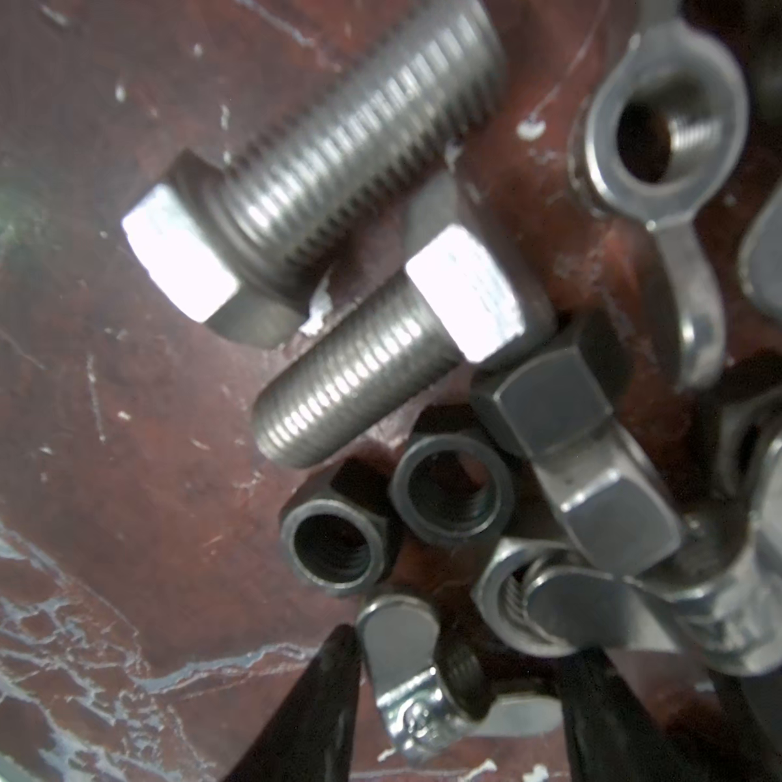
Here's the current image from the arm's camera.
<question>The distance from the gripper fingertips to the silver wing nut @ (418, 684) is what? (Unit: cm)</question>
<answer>1.4cm</answer>
